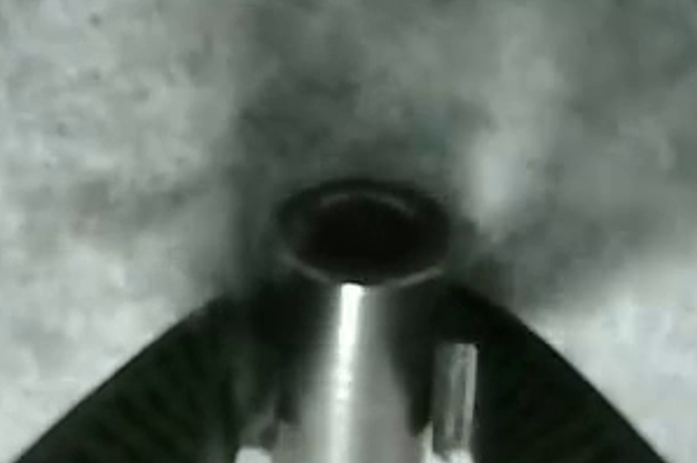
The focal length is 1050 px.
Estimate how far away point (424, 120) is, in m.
0.113
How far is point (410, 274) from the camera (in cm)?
10.7
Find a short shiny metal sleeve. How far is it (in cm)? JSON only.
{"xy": [347, 307], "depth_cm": 10.6}
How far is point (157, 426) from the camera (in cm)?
10.1
